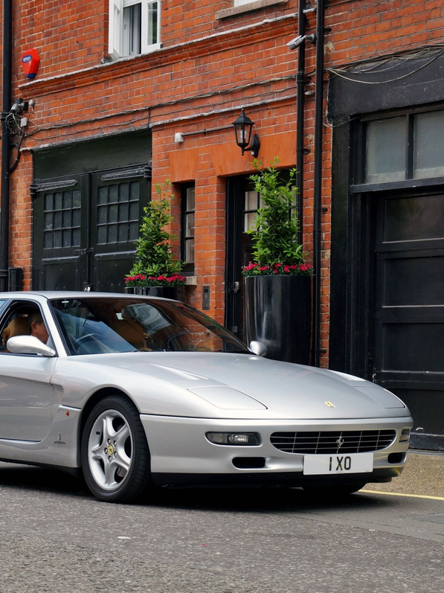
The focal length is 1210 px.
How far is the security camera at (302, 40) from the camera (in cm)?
1204.7
